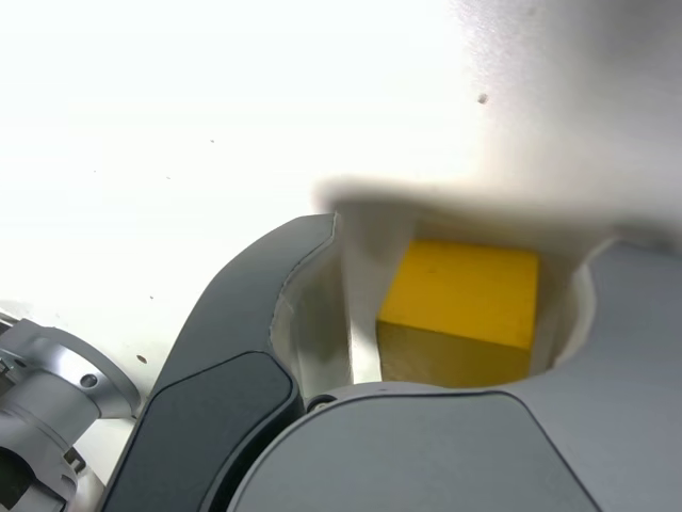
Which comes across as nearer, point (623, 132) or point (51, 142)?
point (623, 132)

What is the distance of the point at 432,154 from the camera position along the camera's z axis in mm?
122

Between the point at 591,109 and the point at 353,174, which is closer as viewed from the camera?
the point at 591,109

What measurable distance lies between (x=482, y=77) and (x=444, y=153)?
0.074ft

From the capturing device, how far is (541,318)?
0.464 ft

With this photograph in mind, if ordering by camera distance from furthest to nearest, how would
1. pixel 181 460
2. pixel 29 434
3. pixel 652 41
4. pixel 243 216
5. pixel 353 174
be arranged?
pixel 29 434 > pixel 243 216 > pixel 353 174 > pixel 652 41 > pixel 181 460

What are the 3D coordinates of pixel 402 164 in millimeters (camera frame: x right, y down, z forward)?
(20, -28, 127)

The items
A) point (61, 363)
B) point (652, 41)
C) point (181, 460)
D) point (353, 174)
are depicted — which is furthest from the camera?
point (61, 363)

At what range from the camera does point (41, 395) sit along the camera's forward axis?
1.026 feet

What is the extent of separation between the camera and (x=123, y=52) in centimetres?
14.2

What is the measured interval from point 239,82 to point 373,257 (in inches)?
2.95

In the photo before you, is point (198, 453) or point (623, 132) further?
point (623, 132)

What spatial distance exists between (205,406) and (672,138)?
11.6 cm

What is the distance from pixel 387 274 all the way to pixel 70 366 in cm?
29.1

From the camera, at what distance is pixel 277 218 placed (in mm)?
162

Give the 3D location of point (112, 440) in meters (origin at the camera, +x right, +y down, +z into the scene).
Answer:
(-0.269, 0.219, 0.492)

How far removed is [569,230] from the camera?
0.119m

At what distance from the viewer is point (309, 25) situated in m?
0.112

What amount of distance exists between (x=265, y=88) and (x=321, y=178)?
0.034m

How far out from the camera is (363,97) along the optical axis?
11.9 centimetres

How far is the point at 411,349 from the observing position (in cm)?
11.8

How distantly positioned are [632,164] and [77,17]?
0.580ft

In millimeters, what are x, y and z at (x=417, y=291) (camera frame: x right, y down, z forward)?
(23, 10, 122)
